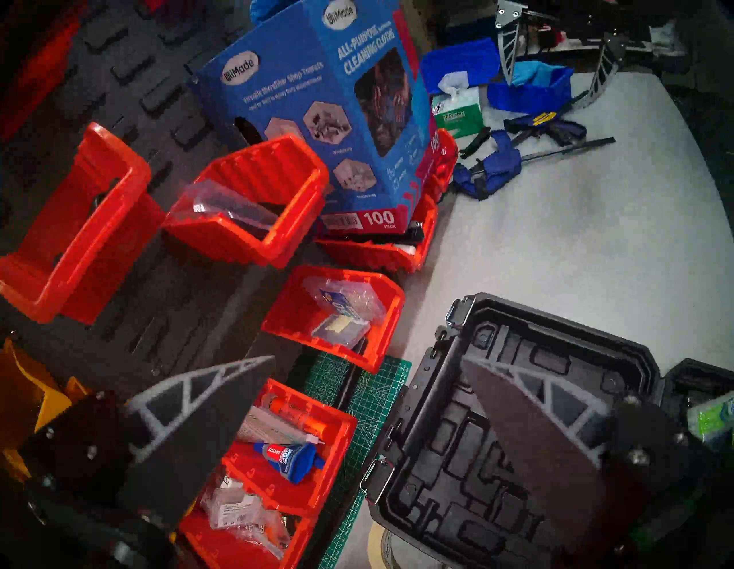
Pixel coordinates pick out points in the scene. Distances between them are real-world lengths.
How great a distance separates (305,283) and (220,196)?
164 millimetres

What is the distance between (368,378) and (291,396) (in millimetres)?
165

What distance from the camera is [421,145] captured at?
33.5 centimetres

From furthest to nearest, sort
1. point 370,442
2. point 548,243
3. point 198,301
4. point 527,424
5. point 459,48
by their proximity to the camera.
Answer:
1. point 459,48
2. point 548,243
3. point 370,442
4. point 198,301
5. point 527,424

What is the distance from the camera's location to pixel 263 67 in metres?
0.209

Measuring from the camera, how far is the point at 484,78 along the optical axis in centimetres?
58.9

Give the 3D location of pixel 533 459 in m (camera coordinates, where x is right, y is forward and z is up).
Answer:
(0.045, 0.066, -0.046)

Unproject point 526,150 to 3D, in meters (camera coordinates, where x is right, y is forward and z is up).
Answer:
(0.325, 0.524, 0.274)

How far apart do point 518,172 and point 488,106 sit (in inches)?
11.81

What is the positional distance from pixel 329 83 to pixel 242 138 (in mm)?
140

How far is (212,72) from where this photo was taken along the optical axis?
0.745 feet

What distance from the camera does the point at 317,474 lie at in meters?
0.281

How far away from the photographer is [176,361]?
29.9cm

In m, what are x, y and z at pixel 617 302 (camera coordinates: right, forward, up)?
(0.321, 0.312, -0.021)

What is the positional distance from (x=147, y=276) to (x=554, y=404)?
0.351 metres

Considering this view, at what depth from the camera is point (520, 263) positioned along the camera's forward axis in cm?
40.8

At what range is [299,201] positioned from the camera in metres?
0.231

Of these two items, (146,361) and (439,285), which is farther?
(439,285)

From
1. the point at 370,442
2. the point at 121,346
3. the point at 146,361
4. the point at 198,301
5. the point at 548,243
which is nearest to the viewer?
the point at 121,346

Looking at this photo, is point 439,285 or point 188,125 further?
point 439,285

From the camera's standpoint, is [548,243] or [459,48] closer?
[548,243]

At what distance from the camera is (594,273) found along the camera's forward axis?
0.346m

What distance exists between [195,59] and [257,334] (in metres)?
0.349
